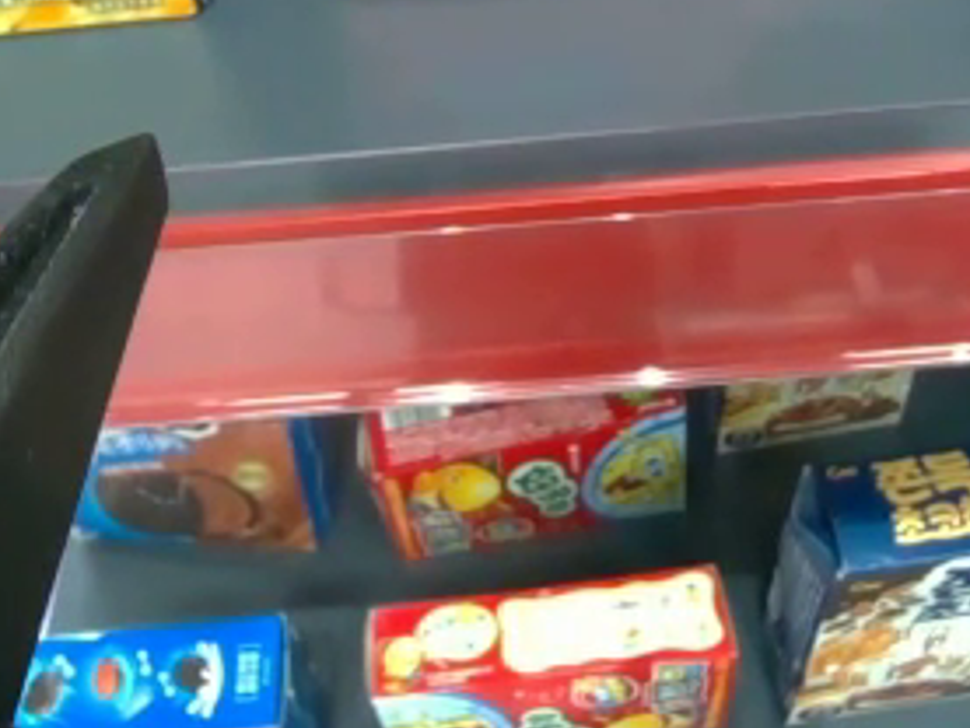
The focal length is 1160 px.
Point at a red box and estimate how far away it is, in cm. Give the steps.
Location: (576, 663)
Endpoints: (373, 691), (735, 645)
Size in pixels = sqrt((735 - 373)^2 + (691 - 645)^2) = 365 px
Real size: about 13.9 cm
Depth = focal length * real size / size in pixels = 1160 * 13.9 / 365 = 44.2 cm
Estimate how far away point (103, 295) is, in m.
0.109
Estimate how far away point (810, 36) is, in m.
0.215
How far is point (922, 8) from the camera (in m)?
0.219
